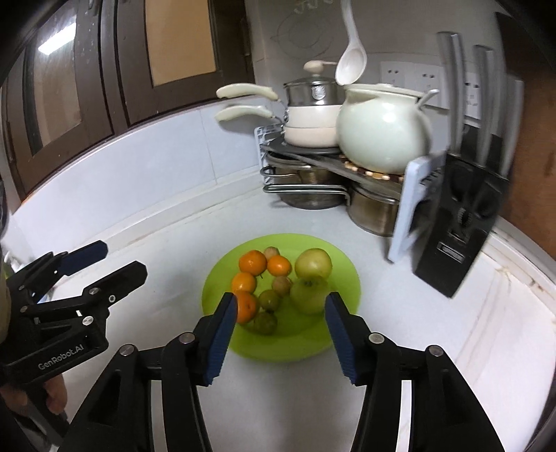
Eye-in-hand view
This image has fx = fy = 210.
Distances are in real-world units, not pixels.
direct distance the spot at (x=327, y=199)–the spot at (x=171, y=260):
34.1 cm.
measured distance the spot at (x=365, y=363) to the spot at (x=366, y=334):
1.5 cm.
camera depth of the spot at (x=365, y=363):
6.7 cm.
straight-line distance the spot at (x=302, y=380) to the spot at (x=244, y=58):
69.2 cm.
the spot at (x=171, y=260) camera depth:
37.6 cm.
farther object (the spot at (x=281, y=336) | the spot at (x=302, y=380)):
The spot at (x=281, y=336).
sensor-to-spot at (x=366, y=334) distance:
7.9 cm.
